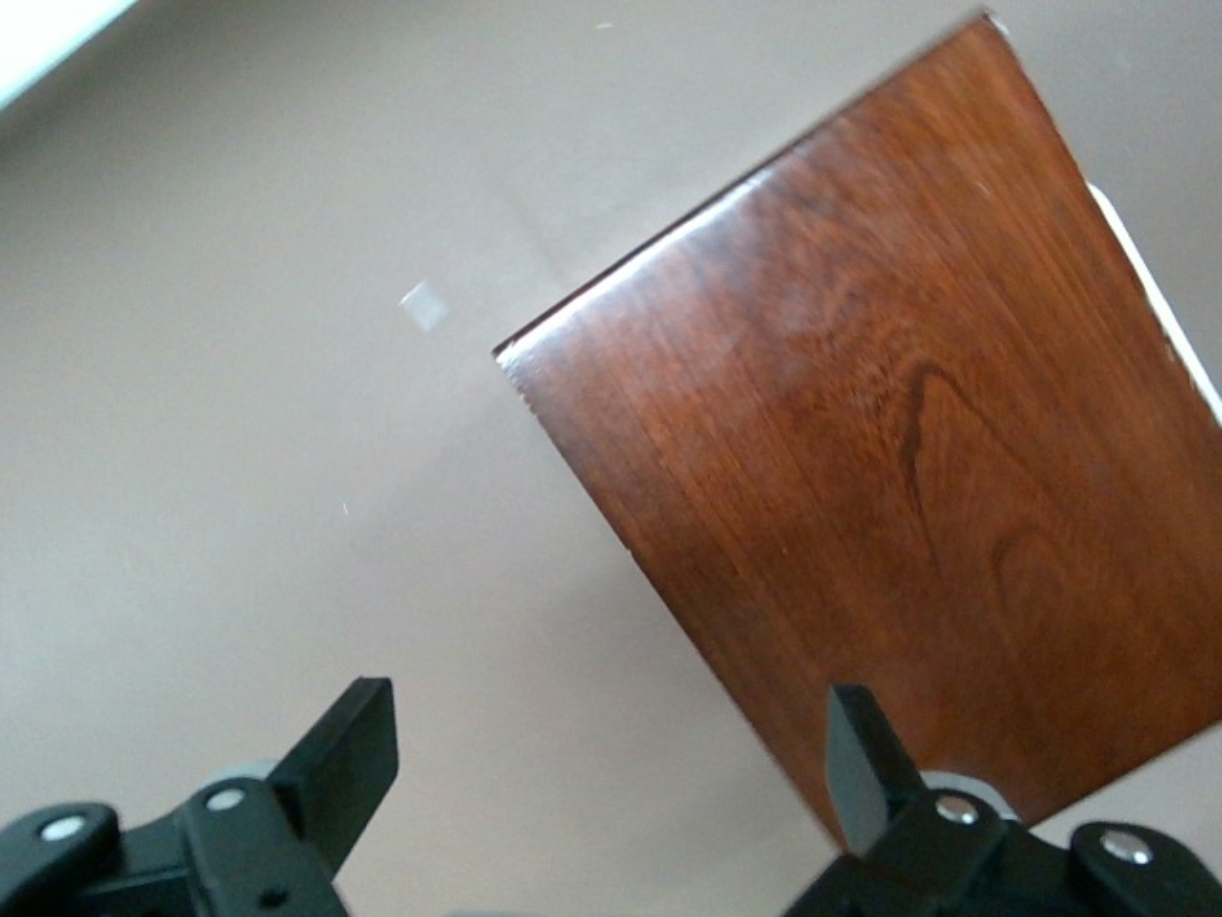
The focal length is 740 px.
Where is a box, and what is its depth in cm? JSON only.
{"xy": [917, 440], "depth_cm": 33.4}
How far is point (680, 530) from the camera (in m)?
0.344
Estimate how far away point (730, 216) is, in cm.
32.2
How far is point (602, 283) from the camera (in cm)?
33.0
